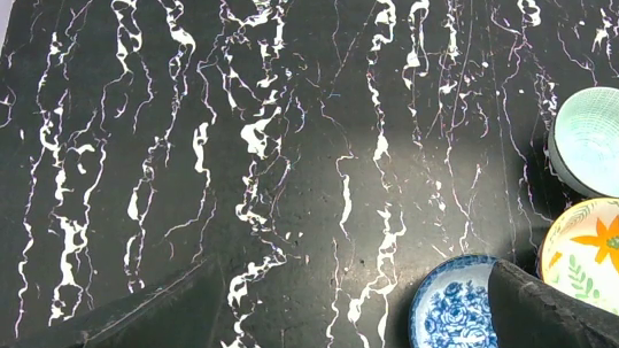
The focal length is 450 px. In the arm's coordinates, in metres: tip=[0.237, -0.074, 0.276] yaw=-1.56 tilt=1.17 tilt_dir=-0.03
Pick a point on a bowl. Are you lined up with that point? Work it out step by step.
Bowl: pixel (609, 142)
Spot straight below the gripper: (329, 317)
Error right in the image ≈ 0.269 m
Error up in the image ≈ 0.168 m
Image right, in the arm's axes = (cos(yaw), sin(yaw)) = (cos(-1.56), sin(-1.56)) = (0.011, -1.000)
Image up, in the arm's axes = (-sin(yaw), cos(yaw)) = (1.000, 0.011)
Move = error right × image right + error up × image up = 0.269 × (0.011, -1.000) + 0.168 × (1.000, 0.011) = (0.171, -0.267) m
Target = tip + move = (0.237, -0.074) + (0.171, -0.267) = (0.408, -0.341) m
Distance to move = √(0.171² + (-0.267)²) = 0.317 m
Lined up (within 0.02 m)? 0.317 ≥ 0.02, so no
